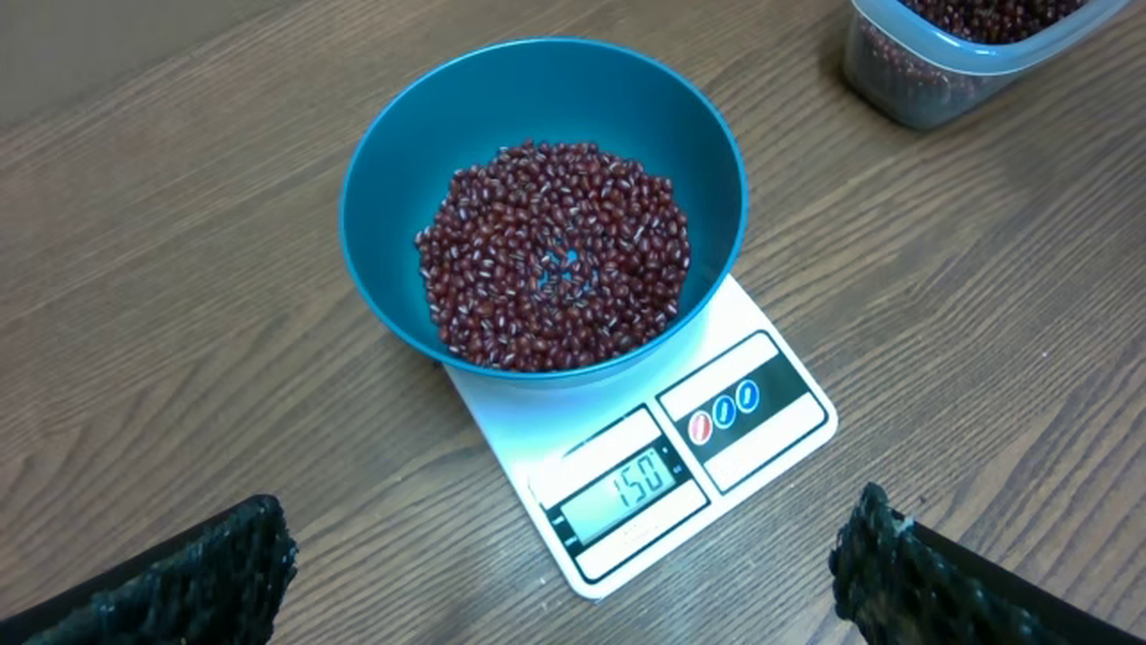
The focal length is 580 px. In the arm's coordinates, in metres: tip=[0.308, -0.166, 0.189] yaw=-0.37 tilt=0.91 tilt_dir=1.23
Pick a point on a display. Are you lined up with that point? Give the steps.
Display: at (638, 482)
Going straight down, the gripper lands at: (588, 577)
Gap right in the image ≈ 0.023 m
Gap up in the image ≈ 0.041 m
Image right, in the arm's axes = (cos(yaw), sin(yaw)) = (cos(-0.37), sin(-0.37)) = (0.932, -0.362)
Image up, in the arm's axes = (-sin(yaw), cos(yaw)) = (0.362, 0.932)
Move = gap right × image right + gap up × image up = 0.023 × (0.932, -0.362) + 0.041 × (0.362, 0.932) = (0.036, 0.030) m
Target = tip + move = (0.308, -0.166) + (0.036, 0.030) = (0.344, -0.136) m
Distance to move = √(0.036² + 0.030²) = 0.047 m
Lined up (within 0.02 m)? 0.047 ≥ 0.02, so no
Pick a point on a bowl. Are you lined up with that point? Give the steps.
Bowl: at (555, 90)
Going straight down, the gripper lands at: (588, 577)
Gap right in the image ≈ -0.015 m
Gap up in the image ≈ 0.221 m
Image right, in the arm's axes = (cos(yaw), sin(yaw)) = (cos(-0.37), sin(-0.37)) = (0.932, -0.362)
Image up, in the arm's axes = (-sin(yaw), cos(yaw)) = (0.362, 0.932)
Move = gap right × image right + gap up × image up = -0.015 × (0.932, -0.362) + 0.221 × (0.362, 0.932) = (0.066, 0.211) m
Target = tip + move = (0.308, -0.166) + (0.066, 0.211) = (0.374, 0.045) m
Distance to move = √(0.066² + 0.211²) = 0.221 m
Lined up (within 0.02 m)? 0.221 ≥ 0.02, so no
